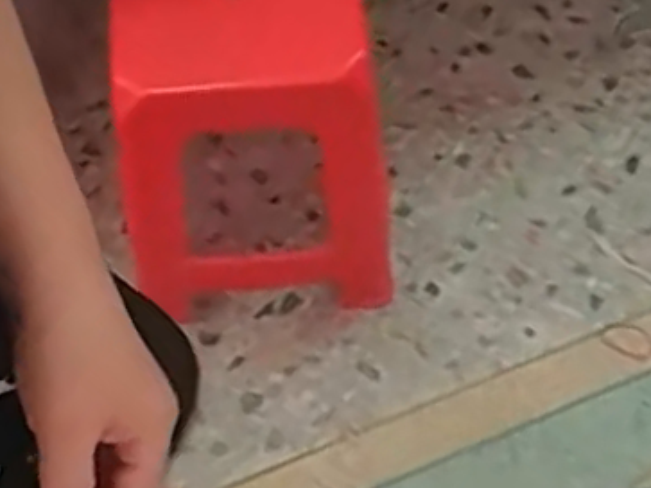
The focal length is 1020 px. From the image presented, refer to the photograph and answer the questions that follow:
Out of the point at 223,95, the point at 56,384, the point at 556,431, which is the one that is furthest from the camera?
the point at 556,431

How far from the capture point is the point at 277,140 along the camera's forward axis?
4.957 feet

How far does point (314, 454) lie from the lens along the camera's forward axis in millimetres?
1327

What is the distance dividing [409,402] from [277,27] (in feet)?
1.80

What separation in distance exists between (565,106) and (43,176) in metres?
1.24

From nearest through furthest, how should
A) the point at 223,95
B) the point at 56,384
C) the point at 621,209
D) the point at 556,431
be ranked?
1. the point at 56,384
2. the point at 223,95
3. the point at 556,431
4. the point at 621,209

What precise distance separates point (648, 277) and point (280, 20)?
2.242ft

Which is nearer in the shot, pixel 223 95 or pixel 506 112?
pixel 223 95

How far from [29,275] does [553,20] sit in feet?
4.45

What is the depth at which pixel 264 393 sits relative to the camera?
135.5 cm

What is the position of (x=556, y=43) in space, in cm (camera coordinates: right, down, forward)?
(36.2, -31.5, 162.2)

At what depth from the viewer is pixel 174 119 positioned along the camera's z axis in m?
1.06

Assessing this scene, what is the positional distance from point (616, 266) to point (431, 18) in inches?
19.33

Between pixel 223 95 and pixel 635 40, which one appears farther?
pixel 635 40

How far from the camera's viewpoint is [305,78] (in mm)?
1050

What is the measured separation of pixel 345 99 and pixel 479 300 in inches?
19.36

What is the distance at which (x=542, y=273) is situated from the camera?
4.723 ft

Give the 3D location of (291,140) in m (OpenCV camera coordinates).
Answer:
(-0.051, -0.153, 1.501)

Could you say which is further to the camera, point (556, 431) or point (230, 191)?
point (230, 191)

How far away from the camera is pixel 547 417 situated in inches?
53.13

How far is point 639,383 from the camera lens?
53.74 inches

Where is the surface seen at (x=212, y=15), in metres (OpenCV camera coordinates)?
(-0.120, -0.244, 1.071)

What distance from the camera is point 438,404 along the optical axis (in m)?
1.35
